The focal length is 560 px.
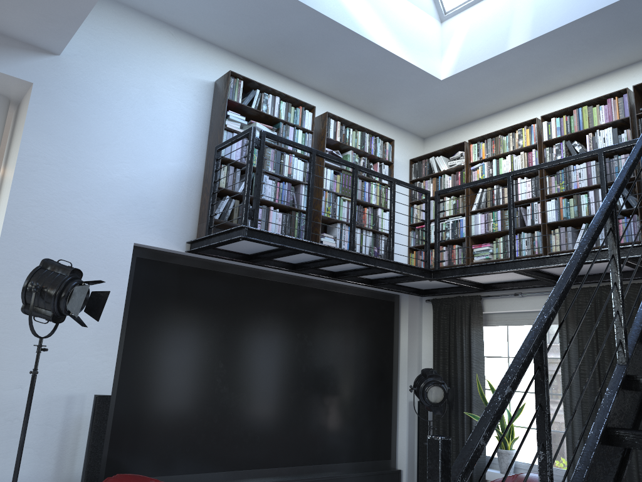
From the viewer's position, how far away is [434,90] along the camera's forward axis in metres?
6.12

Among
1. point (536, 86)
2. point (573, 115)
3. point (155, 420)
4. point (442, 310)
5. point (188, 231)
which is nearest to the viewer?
point (155, 420)

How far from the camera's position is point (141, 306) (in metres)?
4.72

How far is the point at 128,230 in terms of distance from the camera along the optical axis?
463cm

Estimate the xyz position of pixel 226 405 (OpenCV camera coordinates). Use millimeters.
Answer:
(-864, 1695, 5056)

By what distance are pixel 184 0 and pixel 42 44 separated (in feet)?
4.03

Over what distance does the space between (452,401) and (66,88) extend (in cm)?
444

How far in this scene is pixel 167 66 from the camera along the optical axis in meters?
5.13

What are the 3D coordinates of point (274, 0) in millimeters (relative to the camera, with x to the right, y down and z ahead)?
(-402, -1873, 4783)

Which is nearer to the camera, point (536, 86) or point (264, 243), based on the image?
point (264, 243)

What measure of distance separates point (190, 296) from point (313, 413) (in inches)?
70.8

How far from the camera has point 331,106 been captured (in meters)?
6.39

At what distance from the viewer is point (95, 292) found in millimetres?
3722

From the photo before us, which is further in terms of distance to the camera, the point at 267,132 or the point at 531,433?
the point at 531,433

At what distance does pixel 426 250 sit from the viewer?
5.62 metres

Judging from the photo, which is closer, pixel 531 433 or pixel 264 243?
pixel 264 243

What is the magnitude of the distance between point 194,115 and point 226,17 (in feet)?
3.04

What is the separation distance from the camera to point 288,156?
551cm

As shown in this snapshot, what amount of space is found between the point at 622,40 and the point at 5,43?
5229mm

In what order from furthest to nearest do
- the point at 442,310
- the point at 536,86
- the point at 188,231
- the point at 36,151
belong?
1. the point at 442,310
2. the point at 536,86
3. the point at 188,231
4. the point at 36,151

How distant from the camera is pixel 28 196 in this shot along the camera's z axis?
4193 millimetres

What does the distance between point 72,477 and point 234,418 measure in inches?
57.0

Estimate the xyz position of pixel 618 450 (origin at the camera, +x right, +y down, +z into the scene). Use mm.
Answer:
(980, 765, 1831)
